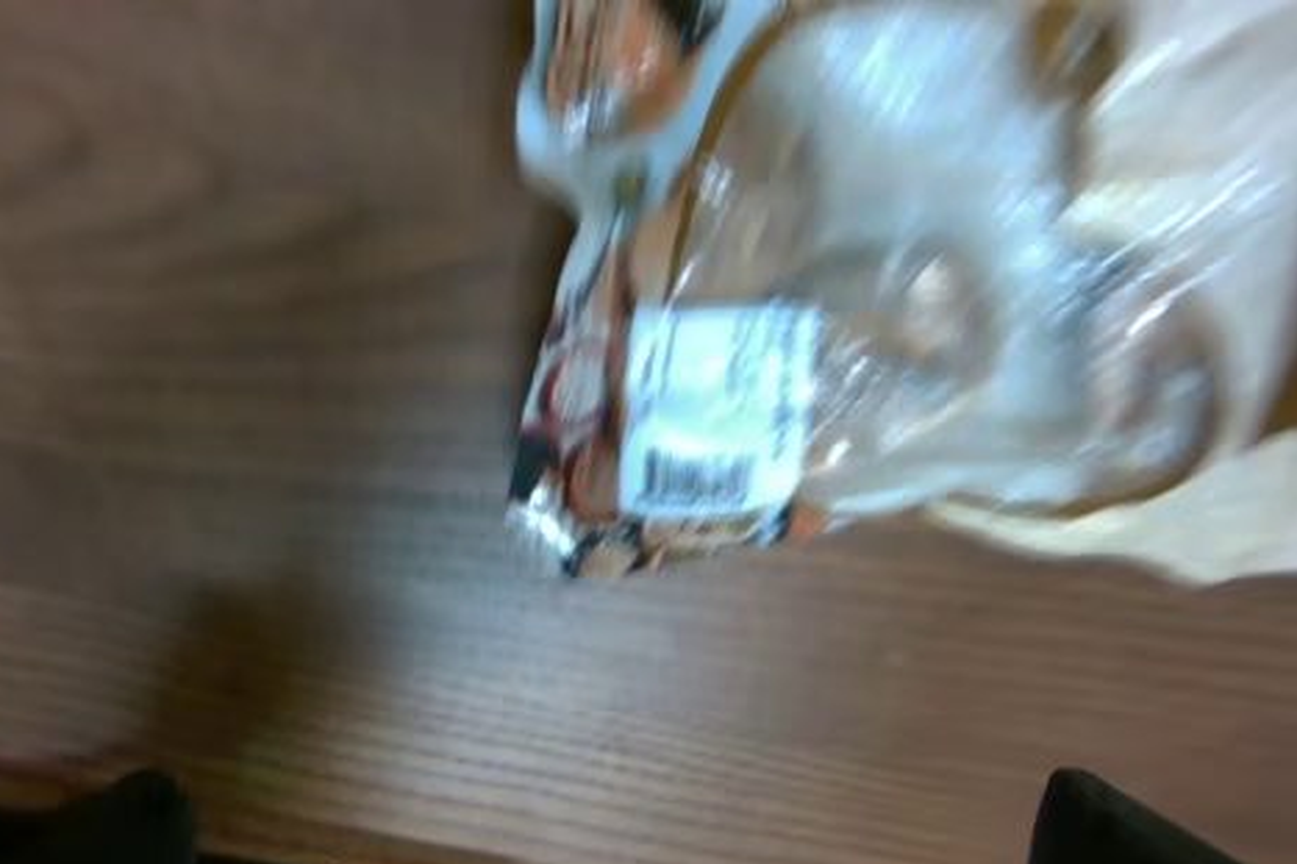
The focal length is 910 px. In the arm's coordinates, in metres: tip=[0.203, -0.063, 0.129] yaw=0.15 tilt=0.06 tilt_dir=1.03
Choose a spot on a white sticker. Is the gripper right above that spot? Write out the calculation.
White sticker: pixel (717, 384)
Where the gripper would land: (570, 446)
Offset right in the picture ≈ 0.031 m
Offset up in the picture ≈ 0.018 m
Picture right, in the arm's axes = (cos(yaw), sin(yaw)) = (cos(0.15), sin(0.15)) = (0.989, 0.149)
Picture up, in the arm's axes = (-sin(yaw), cos(yaw)) = (-0.149, 0.989)
Move = offset right × picture right + offset up × picture up = 0.031 × (0.989, 0.149) + 0.018 × (-0.149, 0.989) = (0.028, 0.022) m
New position = tip + move = (0.203, -0.063) + (0.028, 0.022) = (0.231, -0.041) m
Distance to move = √(0.028² + 0.022²) = 0.036 m
Lined up (within 0.02 m)? 0.036 ≥ 0.02, so no
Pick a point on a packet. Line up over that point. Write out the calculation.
Packet: pixel (959, 212)
Where the gripper would land: (570, 446)
Offset right in the picture ≈ 0.079 m
Offset up in the picture ≈ 0.052 m
Picture right, in the arm's axes = (cos(yaw), sin(yaw)) = (cos(0.15), sin(0.15)) = (0.989, 0.149)
Picture up, in the arm's axes = (-sin(yaw), cos(yaw)) = (-0.149, 0.989)
Move = offset right × picture right + offset up × picture up = 0.079 × (0.989, 0.149) + 0.052 × (-0.149, 0.989) = (0.070, 0.063) m
New position = tip + move = (0.203, -0.063) + (0.070, 0.063) = (0.273, 0.000) m
Distance to move = √(0.070² + 0.063²) = 0.094 m
Lined up before moving (within 0.02 m)? 0.094 ≥ 0.02, so no
